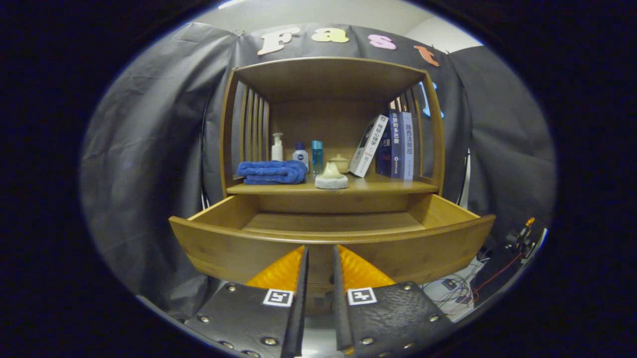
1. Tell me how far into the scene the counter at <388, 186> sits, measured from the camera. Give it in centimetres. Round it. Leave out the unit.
37
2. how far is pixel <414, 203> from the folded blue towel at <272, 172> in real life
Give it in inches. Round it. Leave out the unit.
16
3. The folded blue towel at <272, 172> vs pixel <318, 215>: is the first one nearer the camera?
yes
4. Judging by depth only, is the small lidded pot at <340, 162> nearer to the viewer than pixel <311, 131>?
yes
